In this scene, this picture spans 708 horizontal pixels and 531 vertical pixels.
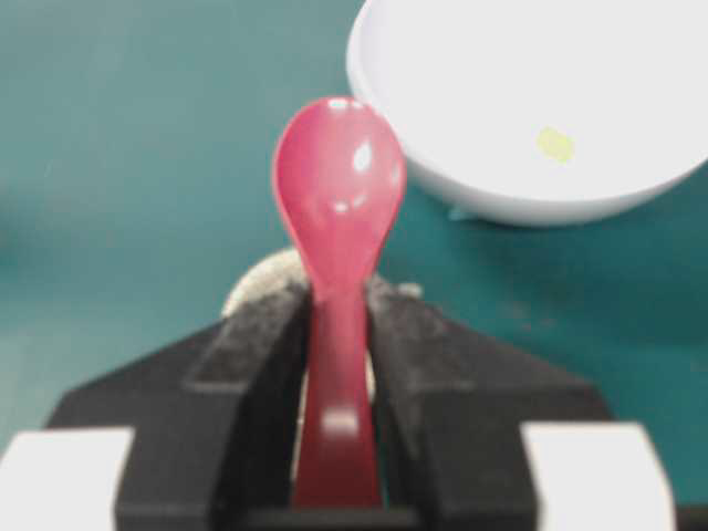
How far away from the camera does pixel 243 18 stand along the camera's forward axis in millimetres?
408

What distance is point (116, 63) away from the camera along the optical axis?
390mm

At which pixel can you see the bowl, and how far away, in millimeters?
[531, 123], 337 millimeters

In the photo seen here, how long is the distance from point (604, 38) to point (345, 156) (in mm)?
186

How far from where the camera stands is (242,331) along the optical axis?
105 millimetres

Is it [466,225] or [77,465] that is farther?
[466,225]

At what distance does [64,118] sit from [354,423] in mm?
303

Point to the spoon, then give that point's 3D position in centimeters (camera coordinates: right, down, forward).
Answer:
[337,198], at (-0.3, -2.2, 20.2)

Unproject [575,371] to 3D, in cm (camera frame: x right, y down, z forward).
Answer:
(8.9, 3.7, 28.1)

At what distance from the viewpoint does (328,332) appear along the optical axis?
0.138 meters

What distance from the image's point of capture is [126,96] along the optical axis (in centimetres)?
37.5

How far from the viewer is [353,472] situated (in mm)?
117

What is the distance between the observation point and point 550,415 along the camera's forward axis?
7.9cm

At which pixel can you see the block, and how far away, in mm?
[554, 144], 326 mm

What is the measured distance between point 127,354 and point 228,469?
22.4 cm

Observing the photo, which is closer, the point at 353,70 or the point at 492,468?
the point at 492,468

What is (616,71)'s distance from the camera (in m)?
0.329

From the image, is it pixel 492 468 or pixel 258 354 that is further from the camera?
pixel 258 354

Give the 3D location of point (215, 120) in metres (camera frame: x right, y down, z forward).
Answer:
(-0.068, -0.079, 0.363)

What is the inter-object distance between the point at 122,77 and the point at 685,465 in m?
0.323
